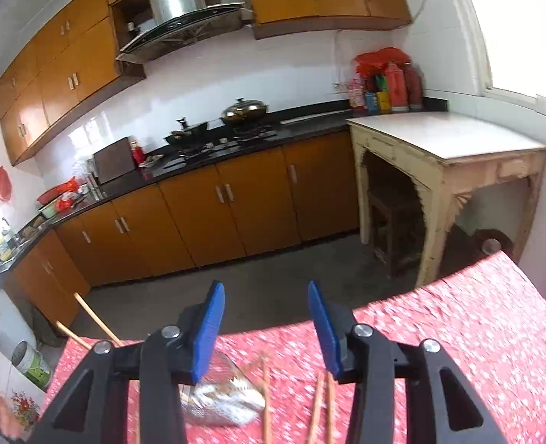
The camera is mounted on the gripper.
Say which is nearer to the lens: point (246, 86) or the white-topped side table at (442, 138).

white-topped side table at (442, 138)

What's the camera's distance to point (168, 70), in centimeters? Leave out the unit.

141.6

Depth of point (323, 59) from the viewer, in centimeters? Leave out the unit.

148.0

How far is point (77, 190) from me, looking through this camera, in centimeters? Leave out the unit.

165.6

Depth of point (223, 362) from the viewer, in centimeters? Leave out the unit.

36.6

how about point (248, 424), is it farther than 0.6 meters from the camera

no

